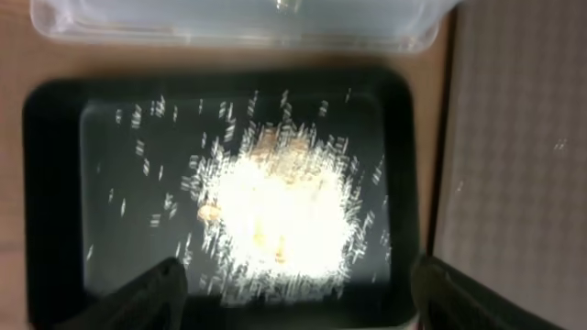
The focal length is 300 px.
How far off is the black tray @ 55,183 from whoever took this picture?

around 21.9 cm

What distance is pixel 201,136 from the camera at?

around 24.1 cm

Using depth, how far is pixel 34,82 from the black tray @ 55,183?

around 9.4 cm

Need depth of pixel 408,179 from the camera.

around 21.7 cm

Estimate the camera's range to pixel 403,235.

around 23.0 cm

